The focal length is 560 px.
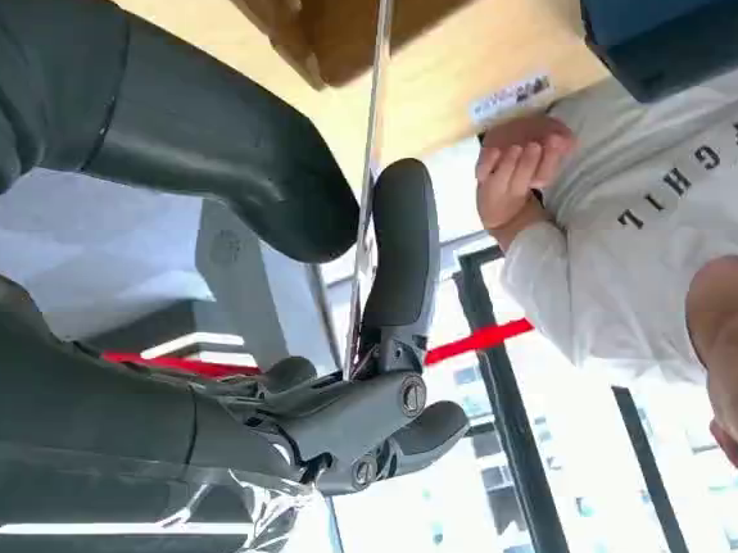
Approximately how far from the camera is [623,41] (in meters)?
0.379

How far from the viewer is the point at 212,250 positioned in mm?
1331

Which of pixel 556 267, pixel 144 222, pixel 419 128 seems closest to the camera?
pixel 419 128

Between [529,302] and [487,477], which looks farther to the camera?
[487,477]

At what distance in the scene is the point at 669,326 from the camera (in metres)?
0.669

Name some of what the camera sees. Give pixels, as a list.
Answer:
- thin card (371, 118)

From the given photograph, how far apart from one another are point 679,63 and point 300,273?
1.187 meters

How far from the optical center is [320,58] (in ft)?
0.887

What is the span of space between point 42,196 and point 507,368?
8.080 ft

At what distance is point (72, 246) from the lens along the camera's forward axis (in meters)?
2.270

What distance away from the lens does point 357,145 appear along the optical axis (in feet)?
1.830

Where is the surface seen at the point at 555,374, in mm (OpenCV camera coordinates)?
(1068, 561, 3179)

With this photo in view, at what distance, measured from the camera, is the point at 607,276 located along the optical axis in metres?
0.723

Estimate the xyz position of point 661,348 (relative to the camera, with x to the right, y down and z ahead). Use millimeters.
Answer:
(358, 88, 674)

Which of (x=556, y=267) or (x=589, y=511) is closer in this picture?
(x=556, y=267)

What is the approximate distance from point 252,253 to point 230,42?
35.94 inches

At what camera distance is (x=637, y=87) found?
0.370 m

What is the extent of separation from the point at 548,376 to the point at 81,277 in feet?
8.240
